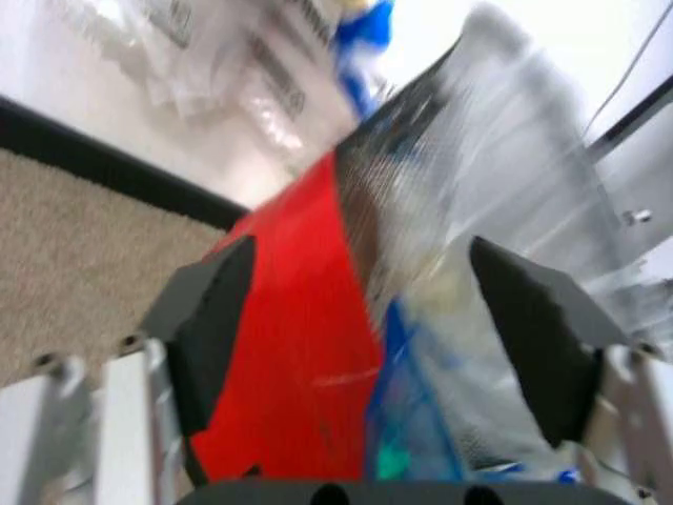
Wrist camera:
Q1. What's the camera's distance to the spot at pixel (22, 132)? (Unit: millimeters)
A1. 379 millimeters

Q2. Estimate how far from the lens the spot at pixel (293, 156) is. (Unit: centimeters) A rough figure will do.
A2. 42 centimeters

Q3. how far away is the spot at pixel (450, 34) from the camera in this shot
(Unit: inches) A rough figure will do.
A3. 15 inches

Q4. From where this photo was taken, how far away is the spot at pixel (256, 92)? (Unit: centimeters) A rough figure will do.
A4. 41 centimeters

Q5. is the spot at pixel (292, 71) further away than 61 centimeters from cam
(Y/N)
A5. N

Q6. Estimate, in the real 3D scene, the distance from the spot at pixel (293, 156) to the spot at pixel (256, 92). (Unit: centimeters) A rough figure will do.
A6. 7 centimeters

